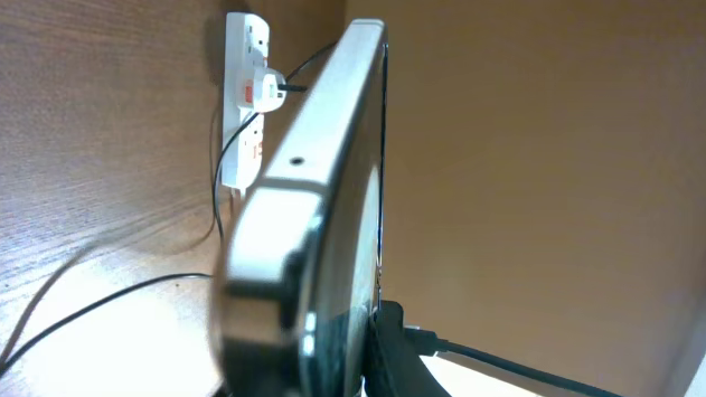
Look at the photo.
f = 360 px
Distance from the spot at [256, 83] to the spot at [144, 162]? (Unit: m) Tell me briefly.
Approximately 0.145 metres.
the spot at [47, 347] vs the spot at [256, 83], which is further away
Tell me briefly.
the spot at [256, 83]
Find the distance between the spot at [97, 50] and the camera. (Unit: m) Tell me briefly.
0.277 metres from the camera.
